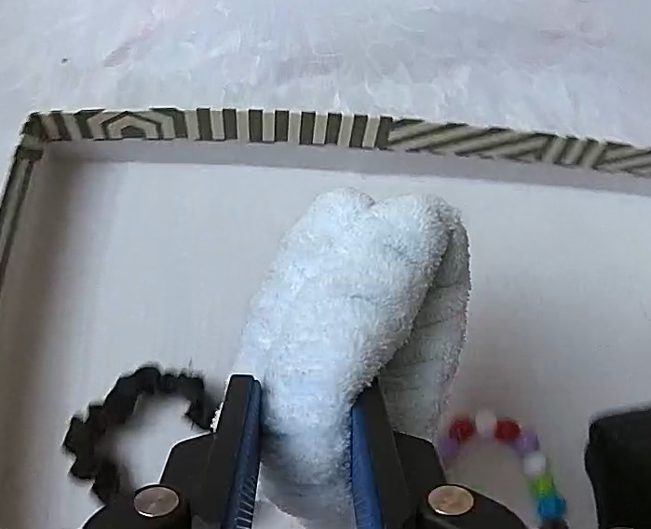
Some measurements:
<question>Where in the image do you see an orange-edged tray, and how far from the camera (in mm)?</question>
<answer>No orange-edged tray in view, so I can't say.</answer>
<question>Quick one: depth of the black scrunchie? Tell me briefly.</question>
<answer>The camera is 189 millimetres from the black scrunchie.</answer>
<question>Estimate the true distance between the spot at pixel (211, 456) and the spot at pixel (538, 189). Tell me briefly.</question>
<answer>That's roughly 208 millimetres.</answer>
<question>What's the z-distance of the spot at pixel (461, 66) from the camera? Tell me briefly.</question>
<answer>I'd estimate 271 millimetres.</answer>
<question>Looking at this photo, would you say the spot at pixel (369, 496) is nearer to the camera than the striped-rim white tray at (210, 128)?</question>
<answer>Yes</answer>
